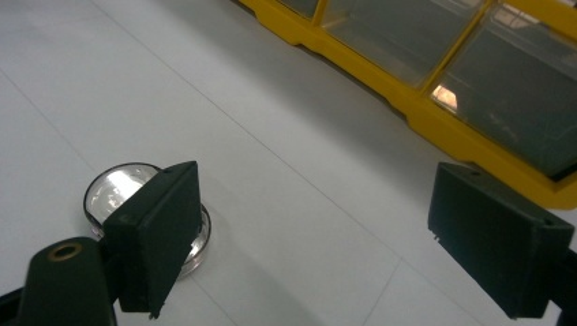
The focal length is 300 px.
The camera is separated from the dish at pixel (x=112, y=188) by 5.6in.
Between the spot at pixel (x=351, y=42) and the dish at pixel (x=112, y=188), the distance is 9.1in.
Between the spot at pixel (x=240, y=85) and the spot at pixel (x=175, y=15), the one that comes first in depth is the spot at pixel (x=240, y=85).
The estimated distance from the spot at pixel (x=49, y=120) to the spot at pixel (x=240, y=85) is 5.1in.
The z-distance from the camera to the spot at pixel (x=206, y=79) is 9.4in.
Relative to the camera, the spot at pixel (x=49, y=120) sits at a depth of 7.0in.
